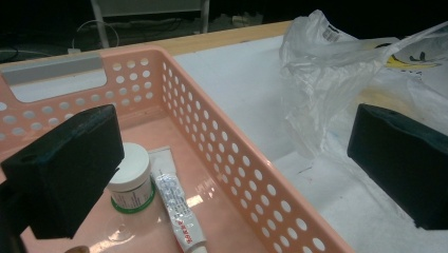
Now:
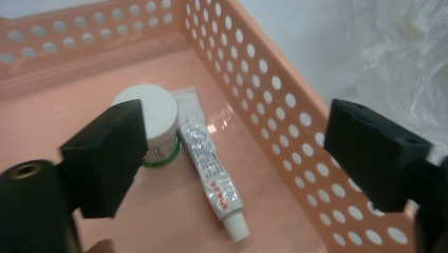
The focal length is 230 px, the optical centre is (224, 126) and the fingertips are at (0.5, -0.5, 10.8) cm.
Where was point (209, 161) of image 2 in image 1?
[177, 204]
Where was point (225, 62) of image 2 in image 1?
[191, 125]
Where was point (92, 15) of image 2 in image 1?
[89, 96]
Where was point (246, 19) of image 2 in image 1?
[200, 93]
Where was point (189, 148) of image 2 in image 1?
[161, 194]
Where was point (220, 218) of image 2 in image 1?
[185, 252]
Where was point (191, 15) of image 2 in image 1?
[166, 92]
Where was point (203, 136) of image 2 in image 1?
[173, 184]
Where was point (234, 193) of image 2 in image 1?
[198, 229]
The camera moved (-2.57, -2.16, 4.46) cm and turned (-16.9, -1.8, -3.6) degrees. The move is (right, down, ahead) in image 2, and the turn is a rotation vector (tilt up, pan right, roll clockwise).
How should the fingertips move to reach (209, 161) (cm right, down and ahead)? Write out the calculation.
Match in image 1: (177, 204)
Lens distortion: small
Corrected for the turn = (177, 204) rotated by (16.9, 1.8, 3.6) degrees = (184, 131)
Parallax in y = 131 - 161 = -30 px
Pixels from centre = 131 - 126 = 5 px
Depth = (focal length × move down - pixels from centre × move ahead) / parallax = (230 × (-2.16) - 5 × 4.46) / (-30) = (-496.8 - 22.3) / (-30) = -519.1 / (-30) = 17.3 cm
Right of the camera = (x - centre x) × depth / focal length = (209 - 224) × 17.3 / 230 = -1.1 cm
Down from the camera = (y - centre y) × depth / focal length = (161 - 126) × 17.3 / 230 = 2.6 cm
From the fingertips = (right, down, depth) - fingertips = (-1.1, 2.6, 17.3) - (0.5, -0.5, 10.8) = (-1.6, 3.1, 6.5) cm
Would the fingertips close on that exact spot? no
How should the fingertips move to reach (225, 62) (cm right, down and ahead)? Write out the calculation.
Match in image 1: (191, 125)
Lens distortion: small
Corrected for the turn = (191, 125) rotated by (16.9, 1.8, 3.6) degrees = (199, 53)
Parallax in x = 199 - 225 = -26 px
Pixels from centre = 199 - 224 = -25 px
Depth = (focal length × move right - pixels from centre × move ahead) / parallax = (230 × (-2.57) - (-25) × 4.46) / (-26) = (-591.1 - (-111.5)) / (-26) = -479.6 / (-26) = 18.4 cm
Right of the camera = (x - centre x) × depth / focal length = (225 - 224) × 18.4 / 230 = 0.1 cm
Down from the camera = (y - centre y) × depth / focal length = (62 - 126) × 18.4 / 230 = -5.1 cm
From the fingertips = (right, down, depth) - fingertips = (0.1, -5.1, 18.4) - (0.5, -0.5, 10.8) = (-0.4, -4.6, 7.6) cm
Would the fingertips close on that exact spot? no
